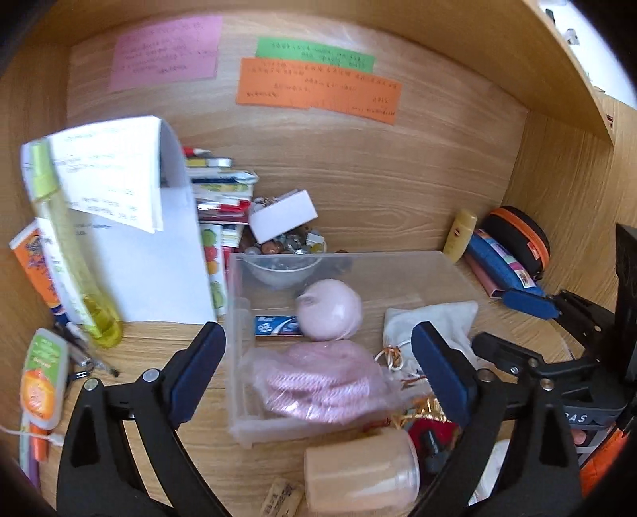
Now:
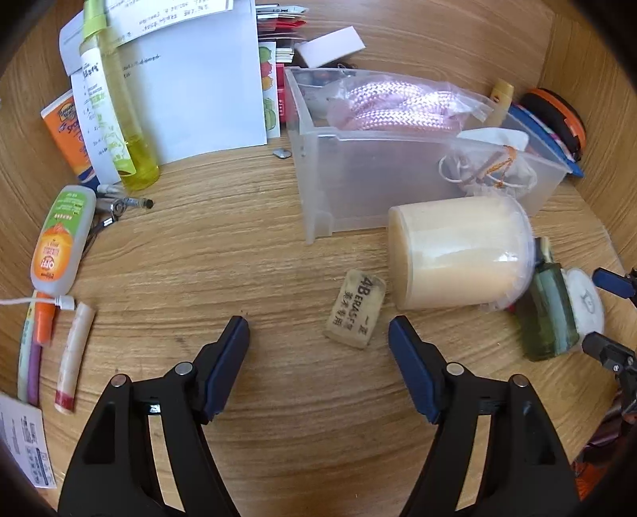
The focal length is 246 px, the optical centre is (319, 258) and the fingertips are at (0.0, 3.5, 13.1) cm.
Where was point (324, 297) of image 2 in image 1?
[259, 489]
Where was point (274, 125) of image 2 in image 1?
[223, 304]
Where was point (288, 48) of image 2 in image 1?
[234, 231]
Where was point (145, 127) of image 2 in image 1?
[105, 289]
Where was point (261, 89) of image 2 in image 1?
[207, 273]
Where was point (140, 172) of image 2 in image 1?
[104, 336]
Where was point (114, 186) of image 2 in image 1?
[82, 333]
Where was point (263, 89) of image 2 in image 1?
[209, 273]
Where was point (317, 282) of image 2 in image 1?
[254, 478]
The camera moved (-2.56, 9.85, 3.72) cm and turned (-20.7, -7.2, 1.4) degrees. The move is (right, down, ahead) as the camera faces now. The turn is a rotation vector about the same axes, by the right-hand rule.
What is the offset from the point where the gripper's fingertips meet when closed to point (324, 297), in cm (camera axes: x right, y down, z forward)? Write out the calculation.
Match in image 1: (259, 489)
Lens distortion: too large to triangulate
Depth ≈ 13.6 cm
Right of the camera = (x - centre x) × depth / focal length = (324 - 319) × 13.6 / 246 = 0.3 cm
Down from the camera = (y - centre y) × depth / focal length = (297 - 258) × 13.6 / 246 = 2.2 cm
From the fingertips = (right, down, depth) - fingertips = (0.3, 2.2, 13.6) - (0.0, 3.5, 13.1) = (0.3, -1.3, 0.5) cm
Between the fingers? maybe
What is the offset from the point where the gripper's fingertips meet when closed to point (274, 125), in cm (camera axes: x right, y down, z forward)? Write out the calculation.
Match in image 1: (223, 304)
Lens distortion: too large to triangulate
Depth ≈ 22.7 cm
Right of the camera ≈ -4.7 cm
Down from the camera ≈ -14.0 cm
From the fingertips = (right, down, depth) - fingertips = (-4.7, -14.0, 22.7) - (0.0, 3.5, 13.1) = (-4.7, -17.5, 9.6) cm
Between the fingers? no
